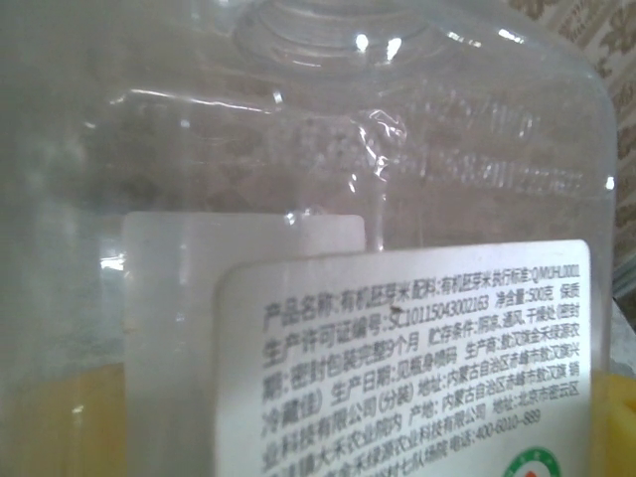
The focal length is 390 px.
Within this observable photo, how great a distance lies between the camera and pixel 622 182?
0.657 m

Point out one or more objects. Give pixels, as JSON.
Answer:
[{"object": "clear bottle", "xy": [328, 179]}]

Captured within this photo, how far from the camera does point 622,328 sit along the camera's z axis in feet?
2.471

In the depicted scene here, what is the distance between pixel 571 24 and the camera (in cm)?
46.1
